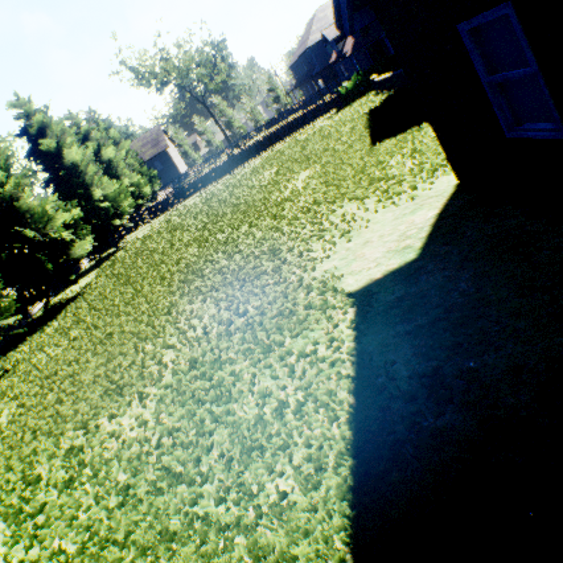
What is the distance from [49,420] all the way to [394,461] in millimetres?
6838

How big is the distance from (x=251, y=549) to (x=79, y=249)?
63.6ft

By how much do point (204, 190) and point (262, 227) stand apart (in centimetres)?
2182

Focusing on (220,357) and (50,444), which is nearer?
(220,357)

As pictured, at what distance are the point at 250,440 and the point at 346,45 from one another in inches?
1935

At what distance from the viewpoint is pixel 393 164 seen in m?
10.9

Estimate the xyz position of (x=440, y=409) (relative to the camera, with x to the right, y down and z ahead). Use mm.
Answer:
(1297, 1031, 3893)

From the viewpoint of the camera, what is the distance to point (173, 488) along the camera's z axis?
4.61m

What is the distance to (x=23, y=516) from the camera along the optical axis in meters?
5.57

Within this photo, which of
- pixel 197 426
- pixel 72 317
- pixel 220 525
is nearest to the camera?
pixel 220 525

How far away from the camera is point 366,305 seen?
581 centimetres

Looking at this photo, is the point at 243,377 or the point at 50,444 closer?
the point at 243,377

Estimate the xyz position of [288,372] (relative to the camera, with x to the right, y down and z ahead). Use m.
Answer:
(0.06, 1.06, 5.33)

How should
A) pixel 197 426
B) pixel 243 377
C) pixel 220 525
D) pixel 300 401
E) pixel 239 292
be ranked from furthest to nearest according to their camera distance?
pixel 239 292
pixel 243 377
pixel 197 426
pixel 300 401
pixel 220 525

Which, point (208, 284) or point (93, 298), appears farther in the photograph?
point (93, 298)

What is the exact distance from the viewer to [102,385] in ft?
26.4

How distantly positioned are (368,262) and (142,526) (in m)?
4.63

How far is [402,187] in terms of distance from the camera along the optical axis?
9082 mm

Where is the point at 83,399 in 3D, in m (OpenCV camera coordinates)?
(-3.74, 2.22, 7.90)

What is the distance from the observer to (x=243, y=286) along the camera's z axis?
348 inches

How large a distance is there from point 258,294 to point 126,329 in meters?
4.41

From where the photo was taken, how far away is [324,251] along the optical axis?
8105 mm

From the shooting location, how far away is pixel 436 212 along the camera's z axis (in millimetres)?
7199
